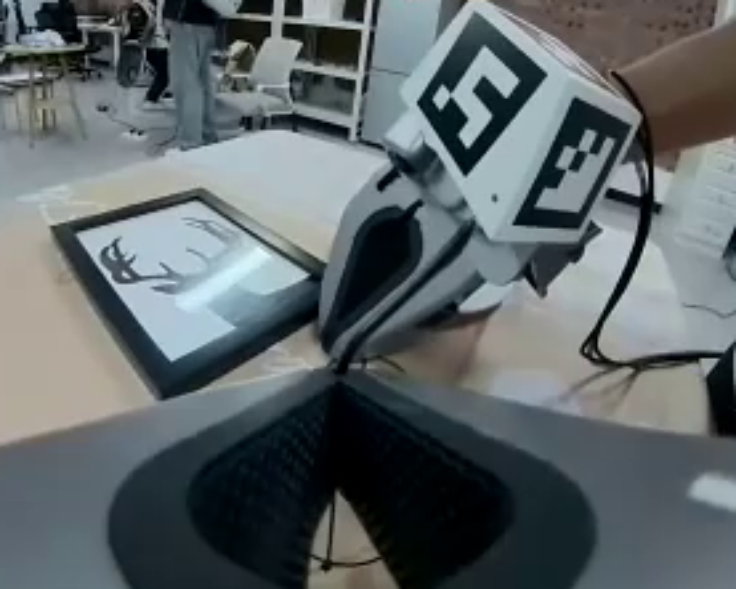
> Looking at this photo, would you say pixel (320, 3) is nearer to the camera than pixel (615, 447)? True or false?
false
> What's the length of the vector from pixel (352, 131) to pixel (38, 131) (feet)? Just the number.
8.9
> Give me the depth of pixel (352, 131). Give it in feet. Just the number.
10.9
> Quick one: depth of pixel (639, 120) (feet)? Just the number.
0.5
